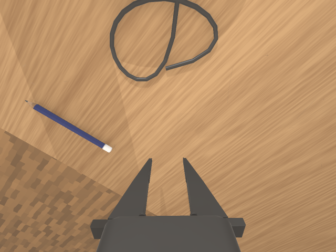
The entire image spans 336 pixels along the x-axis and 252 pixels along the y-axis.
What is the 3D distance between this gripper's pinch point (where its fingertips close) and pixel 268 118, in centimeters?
13.7

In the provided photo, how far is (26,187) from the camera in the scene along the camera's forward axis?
1.197m

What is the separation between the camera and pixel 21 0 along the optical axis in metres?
0.149

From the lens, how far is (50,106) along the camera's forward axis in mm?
196

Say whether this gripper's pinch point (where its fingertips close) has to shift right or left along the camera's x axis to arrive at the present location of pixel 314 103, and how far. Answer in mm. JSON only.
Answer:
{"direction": "right", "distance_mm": 177}

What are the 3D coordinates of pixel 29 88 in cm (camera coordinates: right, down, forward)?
(-15.8, -4.3, 18.7)

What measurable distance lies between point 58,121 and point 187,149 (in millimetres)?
167

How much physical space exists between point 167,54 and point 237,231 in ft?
0.541

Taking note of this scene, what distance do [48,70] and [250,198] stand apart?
339 millimetres

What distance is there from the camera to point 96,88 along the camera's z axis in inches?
7.36

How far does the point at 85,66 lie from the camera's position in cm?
17.6

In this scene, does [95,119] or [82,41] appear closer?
[82,41]

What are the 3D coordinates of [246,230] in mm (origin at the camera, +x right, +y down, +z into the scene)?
(151, 201, 313)

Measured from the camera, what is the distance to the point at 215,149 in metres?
0.227

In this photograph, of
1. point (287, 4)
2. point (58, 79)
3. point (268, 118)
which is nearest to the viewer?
point (287, 4)

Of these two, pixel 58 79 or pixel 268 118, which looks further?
pixel 268 118

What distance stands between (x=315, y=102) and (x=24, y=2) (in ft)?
1.064

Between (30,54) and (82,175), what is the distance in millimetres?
1162

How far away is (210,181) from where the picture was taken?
0.254 m

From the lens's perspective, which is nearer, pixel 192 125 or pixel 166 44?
pixel 166 44

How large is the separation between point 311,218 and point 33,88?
1.578 ft

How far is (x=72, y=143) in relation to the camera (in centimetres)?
22.1

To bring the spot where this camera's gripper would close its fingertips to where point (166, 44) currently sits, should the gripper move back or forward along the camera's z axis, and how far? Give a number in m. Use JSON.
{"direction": "back", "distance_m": 0.023}

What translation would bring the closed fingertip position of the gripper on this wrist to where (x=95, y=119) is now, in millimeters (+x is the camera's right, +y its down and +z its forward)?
(-91, -48, 15)

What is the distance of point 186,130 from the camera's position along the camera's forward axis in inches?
8.37

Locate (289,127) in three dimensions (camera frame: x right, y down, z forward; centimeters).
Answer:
(15.8, 0.2, 21.1)

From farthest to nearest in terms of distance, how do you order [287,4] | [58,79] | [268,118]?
[268,118]
[58,79]
[287,4]
